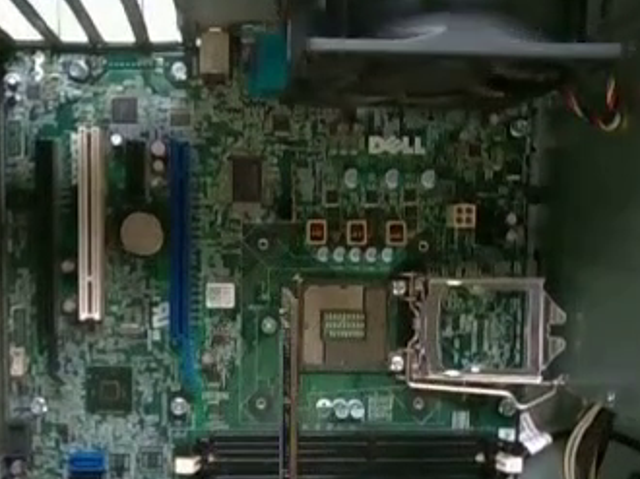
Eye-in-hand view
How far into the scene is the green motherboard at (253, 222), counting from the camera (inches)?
It's roughly 14.1 in from the lens.

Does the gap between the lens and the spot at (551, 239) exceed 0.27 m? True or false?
True

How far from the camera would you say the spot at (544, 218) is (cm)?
The spot at (544, 218) sits about 37.7 cm away.

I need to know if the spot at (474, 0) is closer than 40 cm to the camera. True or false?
True

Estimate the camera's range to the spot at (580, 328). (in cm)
Roughly 33.7 cm.

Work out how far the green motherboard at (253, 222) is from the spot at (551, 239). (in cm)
Somewhere around 13.9 cm.

